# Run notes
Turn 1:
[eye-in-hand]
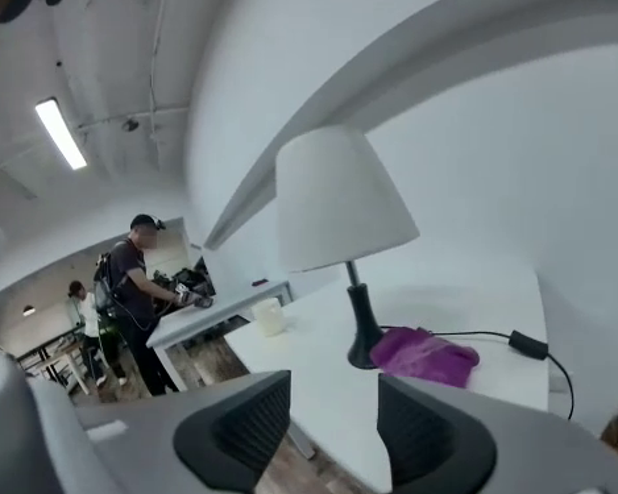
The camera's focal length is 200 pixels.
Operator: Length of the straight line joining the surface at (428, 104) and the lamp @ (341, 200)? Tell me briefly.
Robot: Just about 20.6 inches.
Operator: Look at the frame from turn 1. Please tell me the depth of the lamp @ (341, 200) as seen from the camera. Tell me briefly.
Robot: About 8.7 inches from the camera.
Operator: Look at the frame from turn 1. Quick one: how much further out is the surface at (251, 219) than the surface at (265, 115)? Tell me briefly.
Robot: 32.0 inches behind.
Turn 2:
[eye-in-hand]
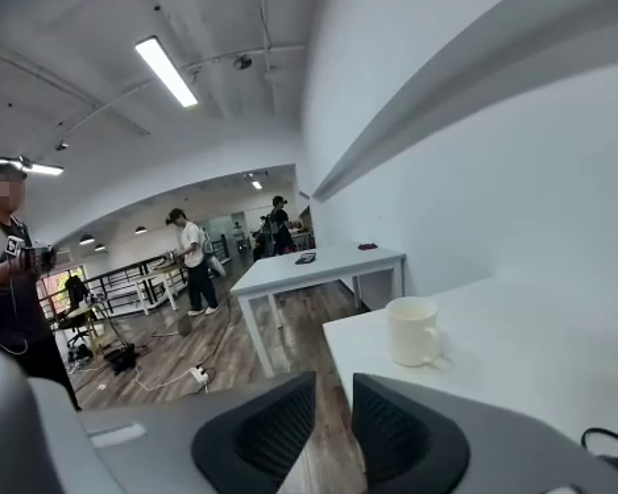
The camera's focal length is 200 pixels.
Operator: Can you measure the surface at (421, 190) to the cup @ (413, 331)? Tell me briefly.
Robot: Just about 31.5 inches.
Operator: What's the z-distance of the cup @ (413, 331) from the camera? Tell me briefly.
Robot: Approximately 9.8 inches.
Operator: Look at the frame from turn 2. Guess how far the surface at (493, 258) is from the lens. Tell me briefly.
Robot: Maybe 19.2 inches.
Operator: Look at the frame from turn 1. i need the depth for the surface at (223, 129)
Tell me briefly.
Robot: 51.9 inches from the camera.
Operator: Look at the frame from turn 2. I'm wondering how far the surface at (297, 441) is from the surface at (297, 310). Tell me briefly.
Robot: It's about 93.8 inches.
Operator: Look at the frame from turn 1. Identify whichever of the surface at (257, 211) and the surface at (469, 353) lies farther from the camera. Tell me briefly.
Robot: The surface at (257, 211) is further away.
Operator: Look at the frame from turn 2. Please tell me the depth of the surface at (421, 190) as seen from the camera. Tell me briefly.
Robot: About 33.1 inches.
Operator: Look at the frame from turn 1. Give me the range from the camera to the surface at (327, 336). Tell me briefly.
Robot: Estimated at 17.1 inches.
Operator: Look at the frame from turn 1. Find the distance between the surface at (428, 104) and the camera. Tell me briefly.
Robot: 18.0 inches, roughly.
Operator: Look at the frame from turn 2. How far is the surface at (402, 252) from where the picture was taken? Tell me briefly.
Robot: The surface at (402, 252) sits about 43.1 inches away.
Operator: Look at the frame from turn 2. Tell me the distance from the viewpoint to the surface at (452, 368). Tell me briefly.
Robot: About 8.8 inches.
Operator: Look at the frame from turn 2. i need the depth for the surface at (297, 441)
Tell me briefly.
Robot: About 2.8 inches from the camera.
